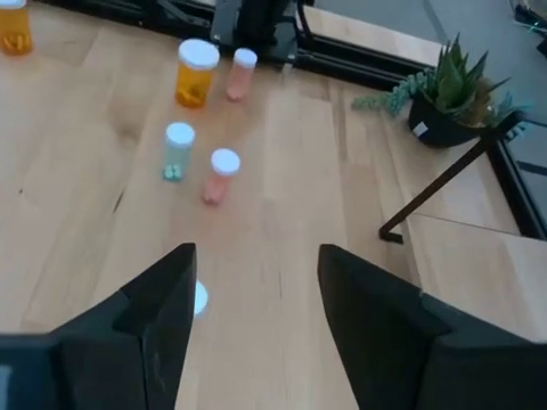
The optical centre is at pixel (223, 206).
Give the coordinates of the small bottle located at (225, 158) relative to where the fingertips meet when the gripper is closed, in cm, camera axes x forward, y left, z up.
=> [22.6, 0.9, 5.9]
